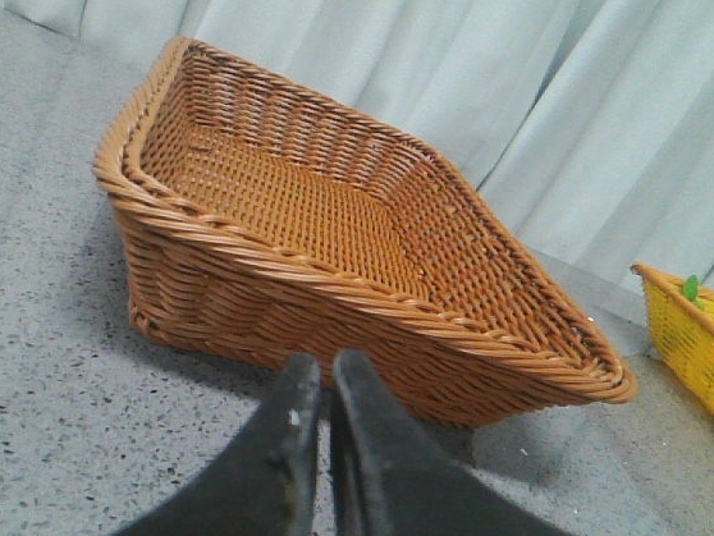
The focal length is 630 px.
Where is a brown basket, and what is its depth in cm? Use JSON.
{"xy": [291, 225], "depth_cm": 39.4}
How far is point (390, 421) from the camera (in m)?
0.09
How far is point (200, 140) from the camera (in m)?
0.46
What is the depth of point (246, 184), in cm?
42.0
